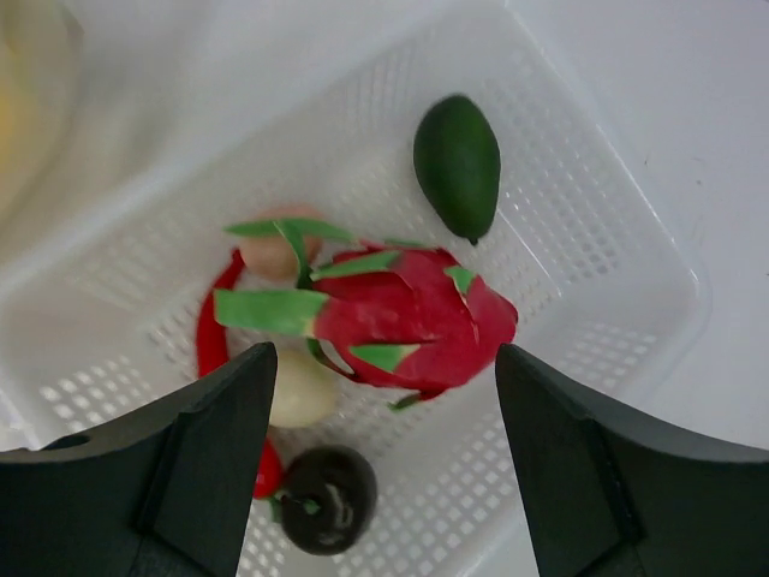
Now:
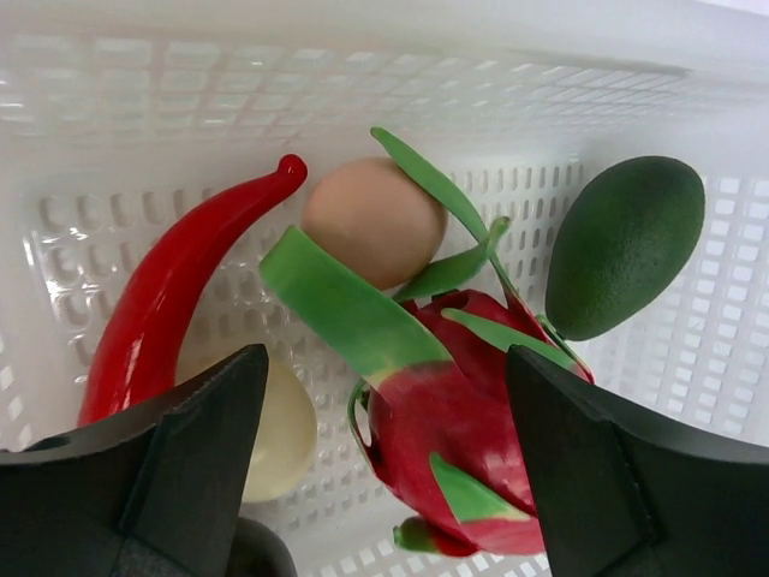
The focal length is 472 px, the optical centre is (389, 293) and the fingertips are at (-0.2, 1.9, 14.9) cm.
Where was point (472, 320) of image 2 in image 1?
[330, 271]
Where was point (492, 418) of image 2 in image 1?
[363, 310]
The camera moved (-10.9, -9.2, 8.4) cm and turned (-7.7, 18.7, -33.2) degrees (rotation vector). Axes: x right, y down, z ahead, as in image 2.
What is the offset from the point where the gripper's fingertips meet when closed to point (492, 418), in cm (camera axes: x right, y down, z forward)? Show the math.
Same point in image 1: (363, 310)
Lens distortion: small
Without the rotation = (363, 310) rotated by (7.7, -18.7, 33.2) degrees = (221, 184)
Parallax in x = 221 - 492 = -271 px
Pixels from centre = 221 - 389 = -168 px
Depth = (focal length · move right - pixels from centre · move ahead) / parallax = (472 · (-10.9) - (-168) · 8.4) / (-271) = (-5144.8 - (-1411.2)) / (-271) = -3733.6 / (-271) = 13.8 cm
Right of the camera = (x - centre x) · depth / focal length = (492 - 389) · 13.8 / 472 = 3.0 cm
Down from the camera = (y - centre y) · depth / focal length = (418 - 293) · 13.8 / 472 = 3.7 cm
Offset = (right, down, depth) - fingertips = (3.0, 3.7, 13.8) - (-0.2, 1.9, 14.9) = (3.2, 1.8, -1.1) cm
Is that point where the fingertips would close? maybe
